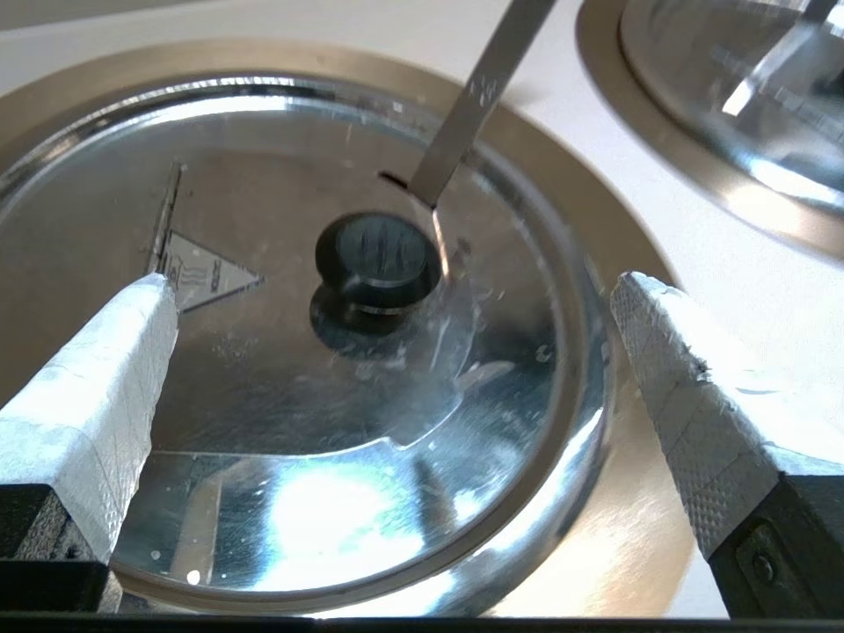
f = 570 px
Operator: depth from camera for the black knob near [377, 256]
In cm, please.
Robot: 19.5 centimeters
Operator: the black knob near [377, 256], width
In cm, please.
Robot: 4.3 centimeters
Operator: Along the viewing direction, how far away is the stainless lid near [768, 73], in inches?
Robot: 12.7 inches
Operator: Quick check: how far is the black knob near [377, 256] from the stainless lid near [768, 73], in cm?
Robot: 29.0 centimeters
